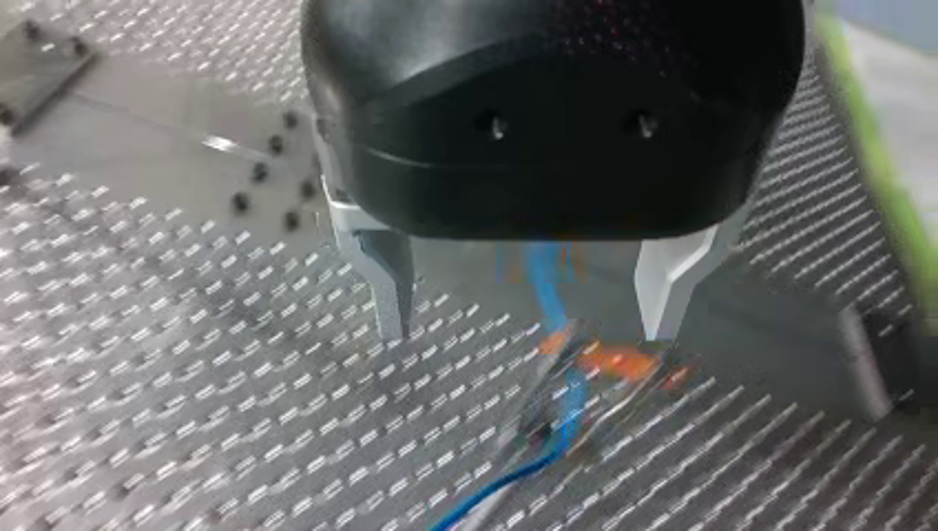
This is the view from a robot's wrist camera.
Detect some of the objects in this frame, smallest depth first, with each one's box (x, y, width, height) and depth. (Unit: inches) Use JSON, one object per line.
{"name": "orange plastic part", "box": [540, 327, 31, 29], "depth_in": 16.2}
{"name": "orange plastic part", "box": [577, 345, 82, 38], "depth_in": 16.4}
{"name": "blue cable", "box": [431, 243, 157, 288], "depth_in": 18.0}

